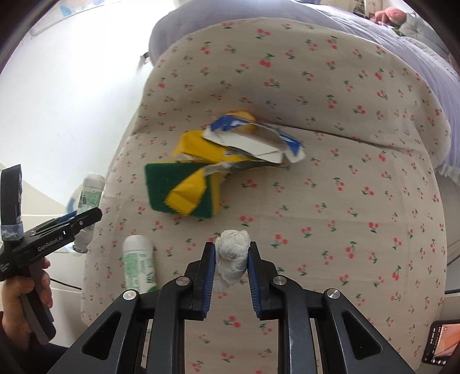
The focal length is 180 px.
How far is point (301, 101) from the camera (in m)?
0.18
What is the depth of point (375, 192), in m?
0.17
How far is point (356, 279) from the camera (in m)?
0.14
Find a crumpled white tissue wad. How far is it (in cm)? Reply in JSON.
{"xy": [232, 253], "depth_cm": 12.2}
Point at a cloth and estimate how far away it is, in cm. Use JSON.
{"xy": [330, 187], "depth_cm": 18.6}
